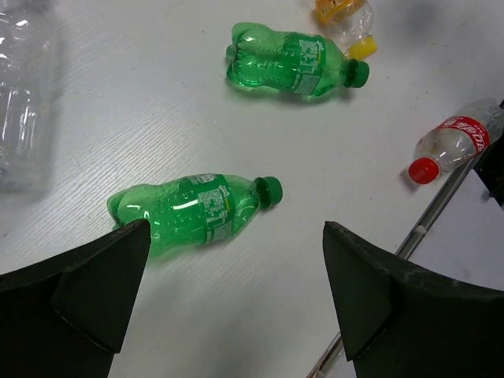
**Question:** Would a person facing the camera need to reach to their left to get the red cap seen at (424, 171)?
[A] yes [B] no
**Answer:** A

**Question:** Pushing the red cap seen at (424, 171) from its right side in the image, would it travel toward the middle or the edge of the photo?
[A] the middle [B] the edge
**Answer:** A

